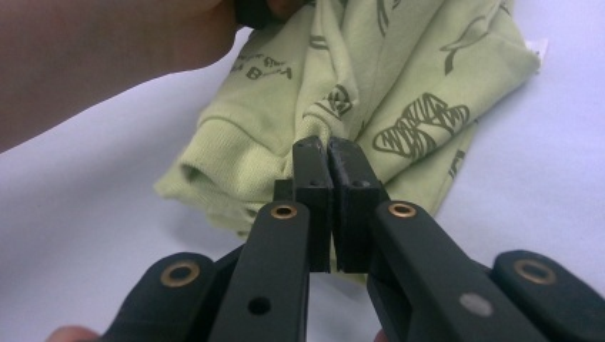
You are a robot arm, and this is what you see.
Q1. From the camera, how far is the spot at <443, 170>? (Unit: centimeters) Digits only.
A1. 11.4

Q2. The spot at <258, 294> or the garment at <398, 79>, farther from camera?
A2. garment at <398, 79>

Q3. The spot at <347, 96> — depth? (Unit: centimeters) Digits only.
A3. 11.5

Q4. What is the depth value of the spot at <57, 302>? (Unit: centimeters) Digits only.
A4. 13.8

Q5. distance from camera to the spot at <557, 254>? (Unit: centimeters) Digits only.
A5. 10.2

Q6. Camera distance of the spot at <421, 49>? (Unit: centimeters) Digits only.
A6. 13.6

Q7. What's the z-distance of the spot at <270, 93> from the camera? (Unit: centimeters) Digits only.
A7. 12.4

